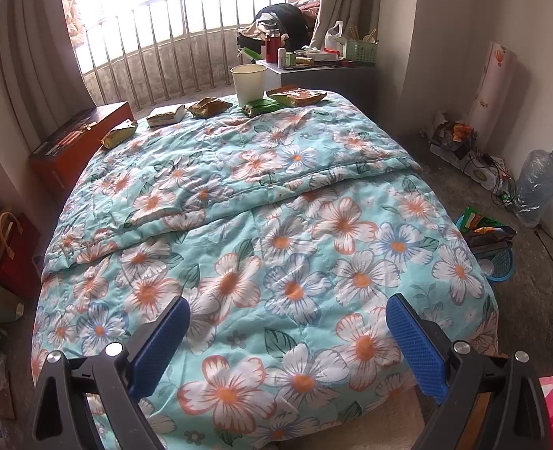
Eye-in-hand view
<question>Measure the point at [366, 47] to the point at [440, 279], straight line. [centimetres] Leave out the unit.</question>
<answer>132.7</answer>
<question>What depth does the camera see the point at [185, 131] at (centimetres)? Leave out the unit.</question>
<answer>40.3</answer>
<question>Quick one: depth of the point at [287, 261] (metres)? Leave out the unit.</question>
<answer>0.247</answer>
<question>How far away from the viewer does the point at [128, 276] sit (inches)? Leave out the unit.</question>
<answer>9.4</answer>
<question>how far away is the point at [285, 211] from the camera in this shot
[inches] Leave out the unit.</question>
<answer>11.3</answer>
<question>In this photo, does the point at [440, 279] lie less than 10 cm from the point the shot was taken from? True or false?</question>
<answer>false</answer>
